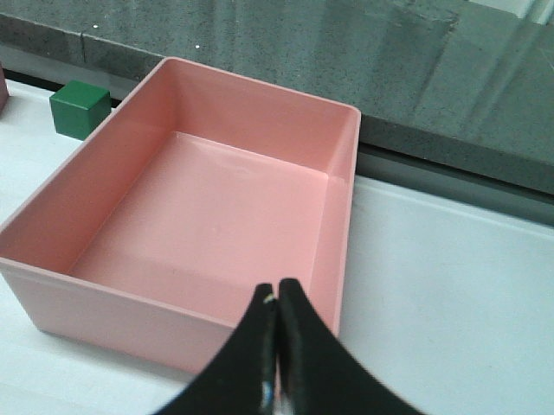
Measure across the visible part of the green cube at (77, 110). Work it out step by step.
Real span ≈ 6.6 cm
Edge pixels: (70, 135), (86, 83)
Apparent span = √((86 − 70)² + (135 − 83)²) = 54 px
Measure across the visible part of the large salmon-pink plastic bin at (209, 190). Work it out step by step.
Real span ≈ 23.7 cm
Edge pixels: (50, 177), (344, 259)
Apparent span = √((344 − 50)² + (259 − 177)²) = 305 px
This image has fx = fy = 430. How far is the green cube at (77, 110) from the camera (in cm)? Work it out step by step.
Depth = focal length × real span ÷ apparent span = 430 × 6.6 ÷ 54 = 52.6 cm
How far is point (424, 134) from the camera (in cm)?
51.3
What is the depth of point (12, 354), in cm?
32.8
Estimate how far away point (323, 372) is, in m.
0.07
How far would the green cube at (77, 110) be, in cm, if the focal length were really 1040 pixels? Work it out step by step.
Depth = focal length × real span ÷ apparent span = 1040 × 6.6 ÷ 54 = 127.1 cm
